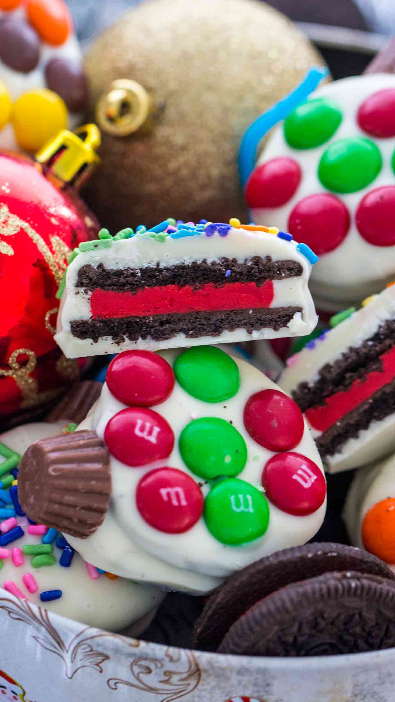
[request] Please work out how wide the chocolate peanut butter cup at (66, 483) is. No need to be exact.
[reply] 2 centimeters, roughly.
[request] Need the farther of the red m&m candy at (138, 437) and the gold ornament cap at (128, 109) from the camera.
[reply] The gold ornament cap, by depth.
[request] Distance, the gold ornament cap at (128, 109) to the chocolate peanut butter cup at (66, 483)? No need to be exact.
[reply] That's roughly 11 centimeters.
[request] Give me the range from the camera to the green m&m candy at (212, 448). No need to be exact.
[reply] I'd say 19 centimeters.
